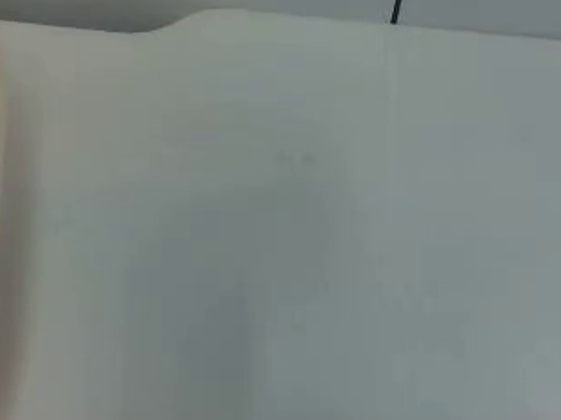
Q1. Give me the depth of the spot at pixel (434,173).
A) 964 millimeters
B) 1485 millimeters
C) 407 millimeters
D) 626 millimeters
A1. D) 626 millimeters

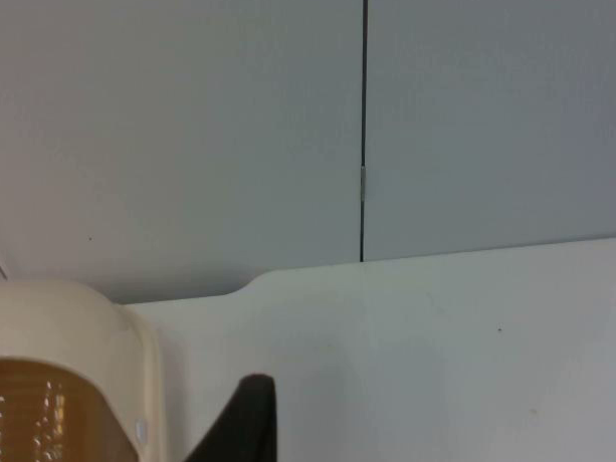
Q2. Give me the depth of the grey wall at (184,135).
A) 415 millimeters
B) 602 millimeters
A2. A) 415 millimeters

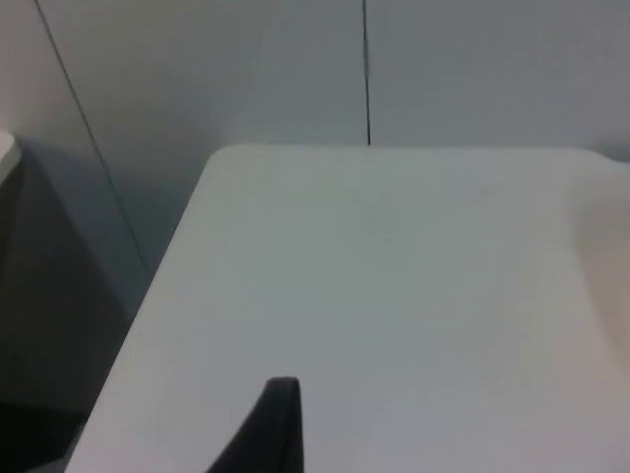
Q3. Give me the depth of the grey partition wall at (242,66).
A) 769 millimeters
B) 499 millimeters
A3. A) 769 millimeters

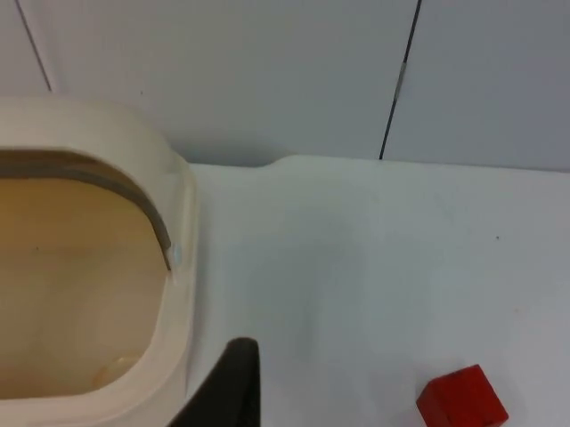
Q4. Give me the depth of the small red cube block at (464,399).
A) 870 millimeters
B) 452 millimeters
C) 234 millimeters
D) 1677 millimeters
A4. B) 452 millimeters

